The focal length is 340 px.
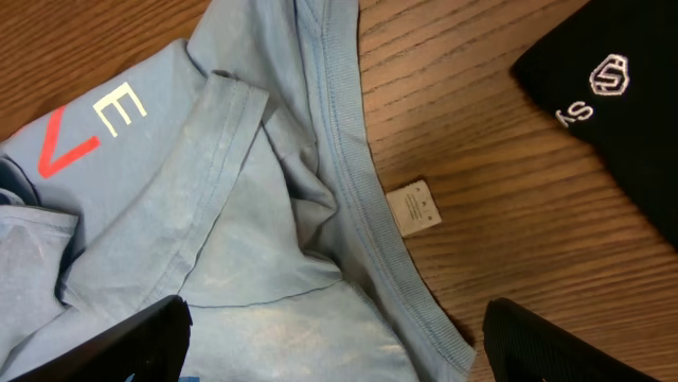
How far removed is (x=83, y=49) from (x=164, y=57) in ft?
0.214

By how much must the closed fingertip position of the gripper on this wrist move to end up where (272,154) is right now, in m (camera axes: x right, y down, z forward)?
(-0.032, -0.052, 0.079)

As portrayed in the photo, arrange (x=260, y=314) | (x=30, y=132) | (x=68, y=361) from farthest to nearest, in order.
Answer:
(x=30, y=132) → (x=260, y=314) → (x=68, y=361)

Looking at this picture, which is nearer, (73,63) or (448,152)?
(448,152)

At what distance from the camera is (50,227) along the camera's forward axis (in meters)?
0.241

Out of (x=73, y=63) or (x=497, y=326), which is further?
(x=73, y=63)

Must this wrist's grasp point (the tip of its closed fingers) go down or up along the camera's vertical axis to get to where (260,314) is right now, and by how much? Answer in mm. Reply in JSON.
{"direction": "down", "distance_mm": 41}

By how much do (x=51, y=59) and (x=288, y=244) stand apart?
20.8 centimetres

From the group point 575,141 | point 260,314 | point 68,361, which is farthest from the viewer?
point 260,314

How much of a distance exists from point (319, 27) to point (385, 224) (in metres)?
0.116

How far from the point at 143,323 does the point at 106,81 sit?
0.209 meters

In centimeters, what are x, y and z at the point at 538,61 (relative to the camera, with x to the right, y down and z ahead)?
(9.3, -5.9, 15.7)

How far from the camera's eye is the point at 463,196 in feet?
0.621

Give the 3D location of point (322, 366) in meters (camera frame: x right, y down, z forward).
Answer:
(-0.009, 0.117, 0.227)

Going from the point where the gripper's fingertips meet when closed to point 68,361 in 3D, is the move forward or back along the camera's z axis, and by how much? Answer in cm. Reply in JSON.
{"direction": "back", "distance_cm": 3.6}

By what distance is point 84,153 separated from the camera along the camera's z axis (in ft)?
0.757

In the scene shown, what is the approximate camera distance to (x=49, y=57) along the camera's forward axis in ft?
0.748

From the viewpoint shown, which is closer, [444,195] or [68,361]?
[68,361]

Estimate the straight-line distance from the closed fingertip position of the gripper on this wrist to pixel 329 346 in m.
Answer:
0.138

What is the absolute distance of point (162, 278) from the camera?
0.212 metres

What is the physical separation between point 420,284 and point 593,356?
144 millimetres

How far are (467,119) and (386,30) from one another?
0.210 ft

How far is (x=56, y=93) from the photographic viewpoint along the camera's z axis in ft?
0.761

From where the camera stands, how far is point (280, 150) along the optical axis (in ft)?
0.577

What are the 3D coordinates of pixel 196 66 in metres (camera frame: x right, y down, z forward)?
(-0.085, -0.075, 0.208)

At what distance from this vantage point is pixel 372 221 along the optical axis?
20.2 centimetres

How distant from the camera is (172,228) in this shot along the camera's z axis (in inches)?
8.21
